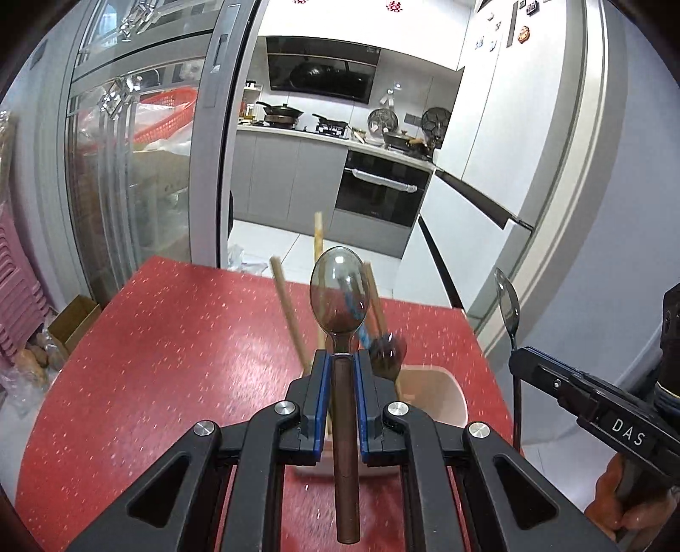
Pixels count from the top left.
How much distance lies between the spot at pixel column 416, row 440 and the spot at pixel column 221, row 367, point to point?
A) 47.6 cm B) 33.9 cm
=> B
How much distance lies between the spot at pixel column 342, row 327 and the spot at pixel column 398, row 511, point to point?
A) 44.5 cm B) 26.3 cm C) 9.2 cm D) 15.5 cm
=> B
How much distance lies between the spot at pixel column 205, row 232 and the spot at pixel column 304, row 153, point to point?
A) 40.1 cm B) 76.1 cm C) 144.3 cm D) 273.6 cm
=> C
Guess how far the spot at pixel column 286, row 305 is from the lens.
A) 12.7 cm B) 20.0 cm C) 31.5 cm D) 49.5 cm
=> B
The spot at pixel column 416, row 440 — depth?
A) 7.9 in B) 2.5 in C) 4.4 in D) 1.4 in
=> B
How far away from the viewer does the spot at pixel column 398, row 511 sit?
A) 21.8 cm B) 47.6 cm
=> A
